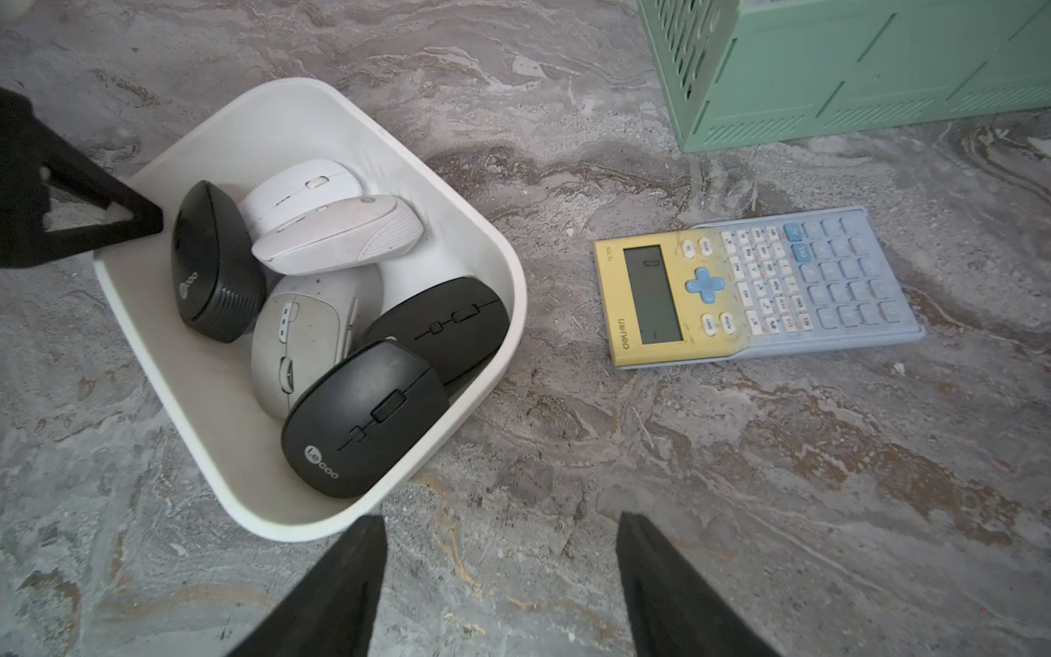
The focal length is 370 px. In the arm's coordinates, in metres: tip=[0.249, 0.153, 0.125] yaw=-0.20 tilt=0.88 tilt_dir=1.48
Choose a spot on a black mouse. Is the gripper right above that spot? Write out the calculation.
Black mouse: at (359, 418)
Going straight down, the gripper lands at: (535, 514)
Error right in the image ≈ -0.076 m
Error up in the image ≈ 0.039 m
Image right, in the arm's axes = (cos(yaw), sin(yaw)) = (cos(-0.20), sin(-0.20)) = (0.980, -0.199)
Image up, in the arm's axes = (-sin(yaw), cos(yaw)) = (0.199, 0.980)
Move = error right * image right + error up * image up = -0.076 * (0.980, -0.199) + 0.039 * (0.199, 0.980) = (-0.067, 0.053) m
Goal = tip + move = (0.249, 0.153) + (-0.067, 0.053) = (0.182, 0.206) m
Length of the move = sqrt((-0.067)^2 + 0.053^2) = 0.085 m
Lined up (within 0.02 m)? 0.085 >= 0.02, so no
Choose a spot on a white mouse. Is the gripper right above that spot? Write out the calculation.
White mouse: at (359, 231)
Going straight down, the gripper lands at: (535, 514)
Error right in the image ≈ -0.097 m
Error up in the image ≈ 0.143 m
Image right, in the arm's axes = (cos(yaw), sin(yaw)) = (cos(-0.20), sin(-0.20)) = (0.980, -0.199)
Image up, in the arm's axes = (-sin(yaw), cos(yaw)) = (0.199, 0.980)
Move = error right * image right + error up * image up = -0.097 * (0.980, -0.199) + 0.143 * (0.199, 0.980) = (-0.067, 0.159) m
Goal = tip + move = (0.249, 0.153) + (-0.067, 0.159) = (0.182, 0.312) m
Length of the move = sqrt((-0.067)^2 + 0.159^2) = 0.173 m
Lined up (within 0.02 m)? 0.173 >= 0.02, so no
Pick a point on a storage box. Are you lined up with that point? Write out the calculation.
Storage box: at (290, 121)
Going straight down, the gripper lands at: (535, 514)
Error right in the image ≈ -0.154 m
Error up in the image ≈ 0.222 m
Image right, in the arm's axes = (cos(yaw), sin(yaw)) = (cos(-0.20), sin(-0.20)) = (0.980, -0.199)
Image up, in the arm's axes = (-sin(yaw), cos(yaw)) = (0.199, 0.980)
Move = error right * image right + error up * image up = -0.154 * (0.980, -0.199) + 0.222 * (0.199, 0.980) = (-0.107, 0.248) m
Goal = tip + move = (0.249, 0.153) + (-0.107, 0.248) = (0.142, 0.401) m
Length of the move = sqrt((-0.107)^2 + 0.248^2) = 0.270 m
Lined up (within 0.02 m)? 0.270 >= 0.02, so no
